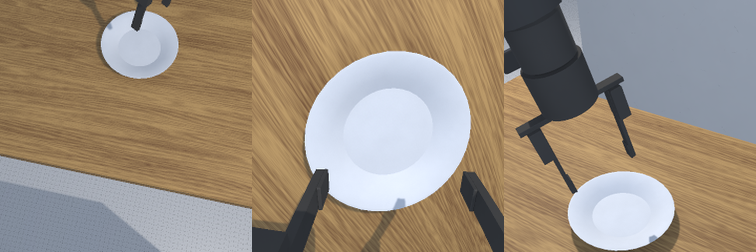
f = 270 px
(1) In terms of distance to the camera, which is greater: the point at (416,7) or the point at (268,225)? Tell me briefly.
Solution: That's the point at (268,225).
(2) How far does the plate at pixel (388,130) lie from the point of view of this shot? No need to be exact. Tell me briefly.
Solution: About 24 cm from the camera.
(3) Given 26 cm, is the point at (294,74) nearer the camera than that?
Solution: Yes
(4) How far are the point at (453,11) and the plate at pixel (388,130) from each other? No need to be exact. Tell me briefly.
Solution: That's roughly 12 cm.
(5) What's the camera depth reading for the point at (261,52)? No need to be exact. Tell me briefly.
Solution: 19 cm, roughly.
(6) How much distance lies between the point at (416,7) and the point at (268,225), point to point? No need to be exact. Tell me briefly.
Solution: They're about 25 cm apart.
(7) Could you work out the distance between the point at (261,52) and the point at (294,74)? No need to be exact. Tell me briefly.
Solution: Estimated: 3 cm.
